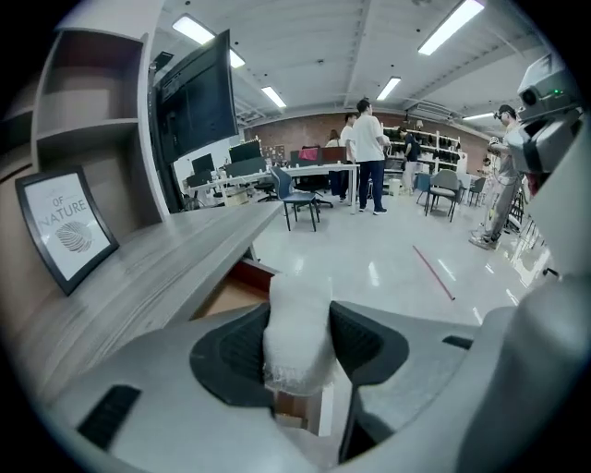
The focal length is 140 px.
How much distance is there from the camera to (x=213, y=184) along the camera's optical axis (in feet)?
8.125

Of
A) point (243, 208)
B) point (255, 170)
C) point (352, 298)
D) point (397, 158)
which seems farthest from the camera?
point (397, 158)

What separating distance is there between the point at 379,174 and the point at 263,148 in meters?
1.890

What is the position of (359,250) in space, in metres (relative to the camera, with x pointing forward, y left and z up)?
(1.323, -0.619, -0.155)

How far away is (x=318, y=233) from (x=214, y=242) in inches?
64.80

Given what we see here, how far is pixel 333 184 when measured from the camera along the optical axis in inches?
130.01

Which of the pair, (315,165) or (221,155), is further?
(221,155)

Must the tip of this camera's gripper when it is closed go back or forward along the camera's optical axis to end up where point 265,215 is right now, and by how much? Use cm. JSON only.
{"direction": "forward", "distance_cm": 8.8}

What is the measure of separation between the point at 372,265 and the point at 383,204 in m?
2.036

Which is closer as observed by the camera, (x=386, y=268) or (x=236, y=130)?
(x=236, y=130)

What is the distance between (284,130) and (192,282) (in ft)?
18.018

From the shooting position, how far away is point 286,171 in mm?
2060

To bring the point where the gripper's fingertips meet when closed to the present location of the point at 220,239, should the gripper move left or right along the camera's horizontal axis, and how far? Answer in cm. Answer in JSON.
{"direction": "left", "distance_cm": 9.5}

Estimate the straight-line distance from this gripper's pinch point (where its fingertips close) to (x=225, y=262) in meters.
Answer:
0.077

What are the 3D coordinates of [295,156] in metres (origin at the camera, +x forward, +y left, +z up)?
(1.936, 0.040, 1.187)

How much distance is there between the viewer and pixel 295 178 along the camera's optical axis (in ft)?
8.271

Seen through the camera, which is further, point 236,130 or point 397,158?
point 397,158

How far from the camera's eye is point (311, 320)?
0.255ft

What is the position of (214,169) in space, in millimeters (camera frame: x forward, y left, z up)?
(2456, 1696, 1349)

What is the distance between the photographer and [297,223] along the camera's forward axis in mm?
2100

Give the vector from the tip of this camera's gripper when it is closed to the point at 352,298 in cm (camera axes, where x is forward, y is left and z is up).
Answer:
(74.2, -35.7, -37.2)

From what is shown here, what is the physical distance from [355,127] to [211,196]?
384.2cm

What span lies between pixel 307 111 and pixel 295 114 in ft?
1.356

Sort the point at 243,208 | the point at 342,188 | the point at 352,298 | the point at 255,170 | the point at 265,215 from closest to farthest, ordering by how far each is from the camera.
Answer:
the point at 265,215
the point at 243,208
the point at 352,298
the point at 255,170
the point at 342,188

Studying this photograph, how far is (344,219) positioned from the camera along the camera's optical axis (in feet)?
6.750

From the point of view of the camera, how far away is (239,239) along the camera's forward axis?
141 mm

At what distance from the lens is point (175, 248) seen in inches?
5.52
